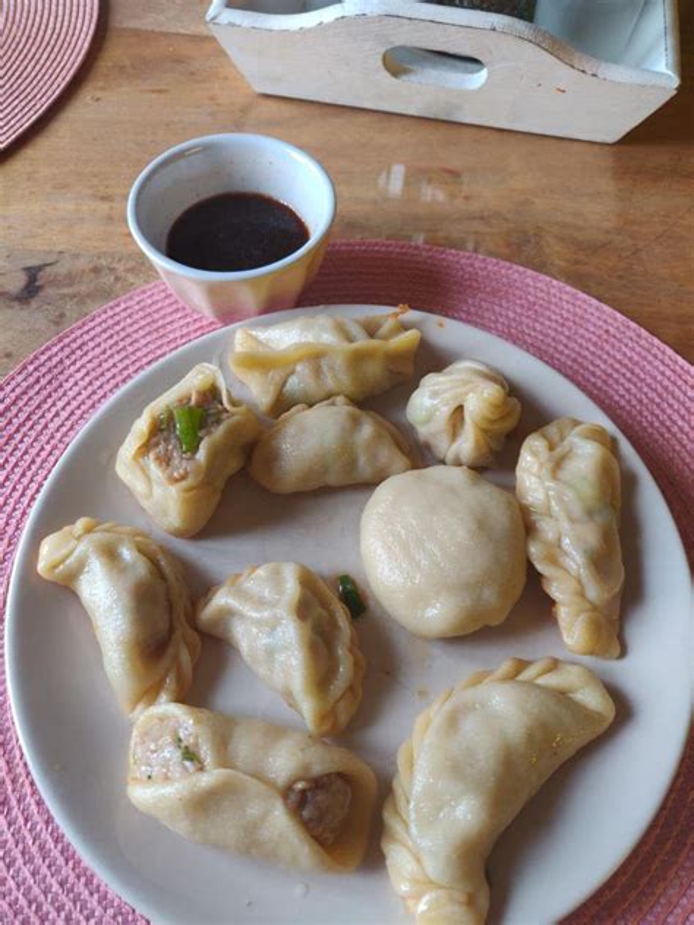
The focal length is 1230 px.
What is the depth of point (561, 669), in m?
0.517
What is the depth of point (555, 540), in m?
0.536
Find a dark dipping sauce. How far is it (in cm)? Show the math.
Pixel: (236, 233)
Edges: (167, 239), (305, 226)
Apparent span = √((305 − 167)² + (239 − 226)²) = 139 px
True span ≈ 6.9 cm
Distance from the camera = focal length × true span ÷ apparent span = 1230 × 6.9 ÷ 139 = 61.1 cm
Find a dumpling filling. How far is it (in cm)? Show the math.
Pixel: (185, 432)
Edges: (160, 469), (214, 390)
Apparent span = √((214 − 160)² + (469 − 390)²) = 96 px
True span ≈ 4.3 cm
Distance from the camera = focal length × true span ÷ apparent span = 1230 × 4.3 ÷ 96 = 55.1 cm
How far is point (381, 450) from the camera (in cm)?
55.7
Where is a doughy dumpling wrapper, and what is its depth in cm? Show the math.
Pixel: (251, 786)
Edges: (131, 748), (368, 827)
Apparent span = √((368 − 131)² + (827 − 748)²) = 250 px
True span ≈ 10.0 cm
Distance from the camera = focal length × true span ÷ apparent span = 1230 × 10.0 ÷ 250 = 49.2 cm
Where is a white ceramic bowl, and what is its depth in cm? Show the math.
Pixel: (226, 177)
Edges: (131, 191), (327, 242)
Apparent span = √((327 − 131)² + (242 − 191)²) = 203 px
True span ≈ 9.9 cm
Distance from the camera = focal length × true span ÷ apparent span = 1230 × 9.9 ÷ 203 = 60.0 cm
